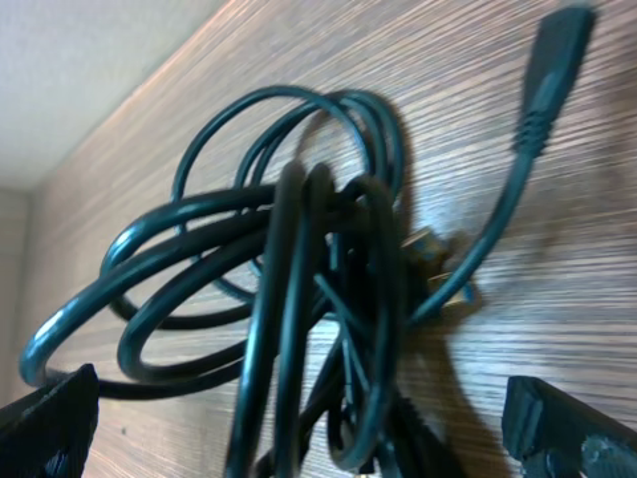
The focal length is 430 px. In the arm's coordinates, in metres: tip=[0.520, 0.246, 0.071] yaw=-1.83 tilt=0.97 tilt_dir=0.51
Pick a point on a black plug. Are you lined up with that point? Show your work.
Black plug: at (567, 27)
Going straight down, the gripper lands at: (469, 371)
Offset right in the picture ≈ 0.049 m
Offset up in the picture ≈ 0.091 m
Picture right, in the arm's axes = (cos(yaw), sin(yaw)) = (cos(-1.83), sin(-1.83)) = (-0.256, -0.967)
Picture up, in the arm's axes = (-sin(yaw), cos(yaw)) = (0.967, -0.256)
Move = offset right × picture right + offset up × picture up = 0.049 × (-0.256, -0.967) + 0.091 × (0.967, -0.256) = (0.075, -0.071) m
Goal = tip + move = (0.520, 0.246) + (0.075, -0.071) = (0.595, 0.175) m
Distance to move = √(0.075² + (-0.071)²) = 0.103 m
Lined up (within 0.02 m)? 0.103 ≥ 0.02, so no
